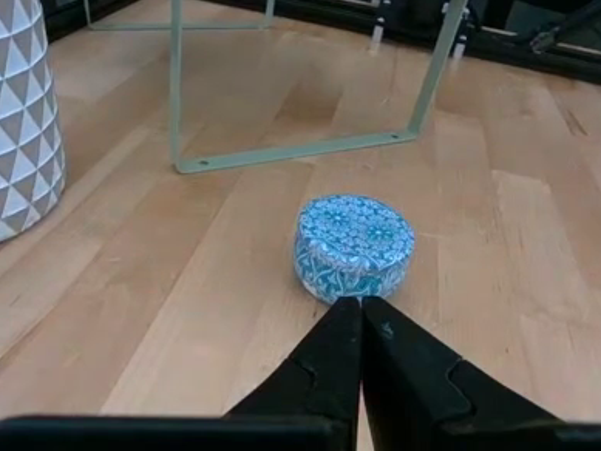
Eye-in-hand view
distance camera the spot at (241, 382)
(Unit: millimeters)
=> 222 mm
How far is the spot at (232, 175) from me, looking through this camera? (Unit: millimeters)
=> 354 mm
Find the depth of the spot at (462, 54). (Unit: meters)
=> 0.657 m
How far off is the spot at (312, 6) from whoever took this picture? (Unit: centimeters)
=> 67.4 cm
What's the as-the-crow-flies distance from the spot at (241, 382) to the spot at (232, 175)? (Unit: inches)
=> 6.7 in
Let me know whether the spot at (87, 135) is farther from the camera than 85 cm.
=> Nope
